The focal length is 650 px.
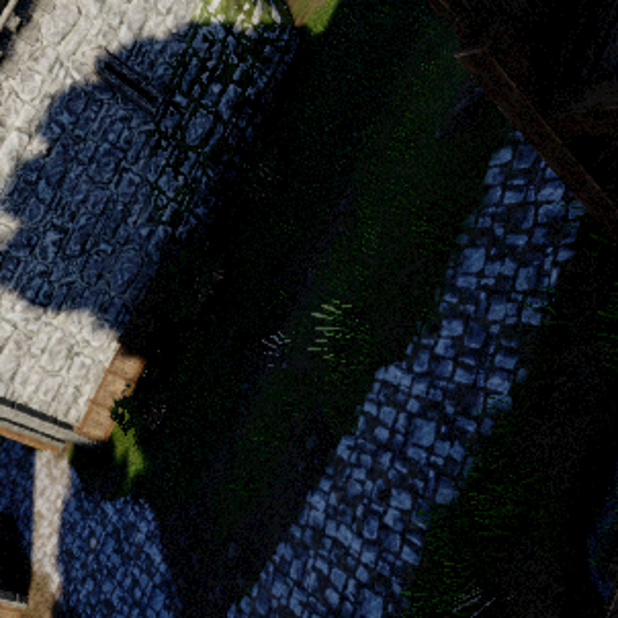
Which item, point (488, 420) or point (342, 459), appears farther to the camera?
point (342, 459)

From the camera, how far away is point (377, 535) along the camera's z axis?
10831 millimetres

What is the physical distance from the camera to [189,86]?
19.3 meters

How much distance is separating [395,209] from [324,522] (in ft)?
19.7

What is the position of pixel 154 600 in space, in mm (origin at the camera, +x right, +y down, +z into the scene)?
(-3582, 6650, 14587)

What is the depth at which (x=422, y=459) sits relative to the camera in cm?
1063

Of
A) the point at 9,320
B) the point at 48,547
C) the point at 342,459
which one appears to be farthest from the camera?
the point at 48,547

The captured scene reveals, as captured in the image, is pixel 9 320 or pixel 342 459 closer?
pixel 342 459

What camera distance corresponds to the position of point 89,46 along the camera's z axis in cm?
1712

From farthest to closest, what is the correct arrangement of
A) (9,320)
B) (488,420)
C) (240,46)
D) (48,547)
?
(240,46) → (48,547) → (9,320) → (488,420)

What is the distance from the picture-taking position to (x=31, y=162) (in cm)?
1650

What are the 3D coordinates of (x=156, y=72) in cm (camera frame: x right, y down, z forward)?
(-451, -690, 1854)

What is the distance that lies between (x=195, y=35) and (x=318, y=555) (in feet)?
49.3

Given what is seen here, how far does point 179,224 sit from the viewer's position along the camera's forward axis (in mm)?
19714

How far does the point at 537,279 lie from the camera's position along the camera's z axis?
392 inches

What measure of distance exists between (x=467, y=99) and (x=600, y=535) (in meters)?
7.38

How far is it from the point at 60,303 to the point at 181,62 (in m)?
7.99

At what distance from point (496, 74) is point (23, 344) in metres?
14.7

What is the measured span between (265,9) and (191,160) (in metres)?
5.56

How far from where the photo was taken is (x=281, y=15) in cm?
2170

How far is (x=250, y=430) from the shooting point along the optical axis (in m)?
14.4

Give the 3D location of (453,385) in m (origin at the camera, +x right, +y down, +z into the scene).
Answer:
(2.11, 1.17, 10.61)
